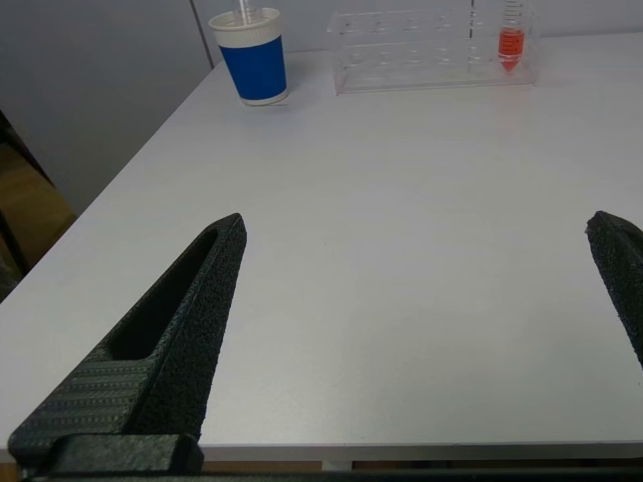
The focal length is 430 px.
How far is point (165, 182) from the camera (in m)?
0.402
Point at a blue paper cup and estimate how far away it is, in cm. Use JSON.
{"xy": [248, 42], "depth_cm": 46.5}
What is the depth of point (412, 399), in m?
0.221
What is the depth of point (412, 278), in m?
0.285
